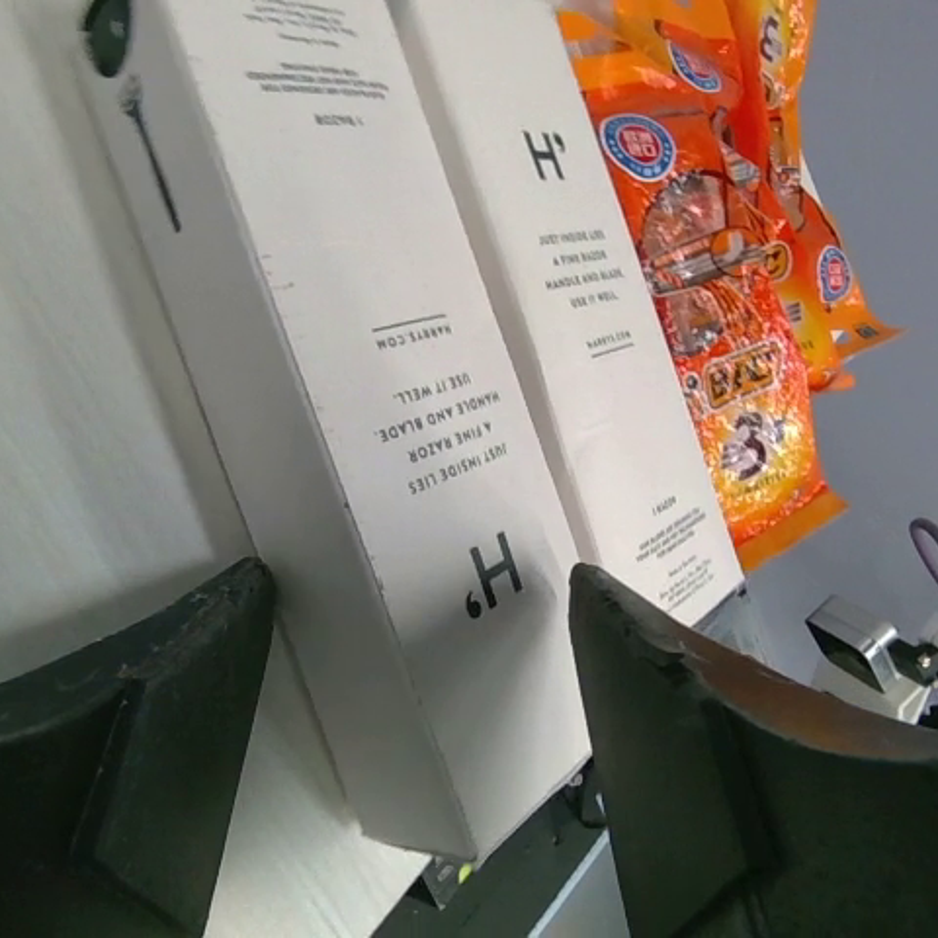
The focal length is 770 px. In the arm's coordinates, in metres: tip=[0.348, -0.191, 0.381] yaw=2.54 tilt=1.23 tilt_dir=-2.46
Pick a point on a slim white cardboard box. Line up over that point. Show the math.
Slim white cardboard box: at (262, 126)
Spot straight below the gripper: (415, 574)
Error right in the image ≈ -0.047 m
Error up in the image ≈ 0.070 m
Image right, in the arm's axes = (cos(yaw), sin(yaw)) = (cos(2.54), sin(2.54)) = (-0.824, 0.566)
Image up, in the arm's axes = (-sin(yaw), cos(yaw)) = (-0.566, -0.824)
Move = error right * image right + error up * image up = -0.047 * (-0.824, 0.566) + 0.070 * (-0.566, -0.824) = (-0.001, -0.084) m
Target = tip + move = (0.348, -0.191) + (-0.001, -0.084) = (0.347, -0.275) m
Distance to move = sqrt((-0.001)^2 + (-0.084)^2) = 0.084 m
Lined up before moving (within 0.02 m)? 0.084 >= 0.02, so no
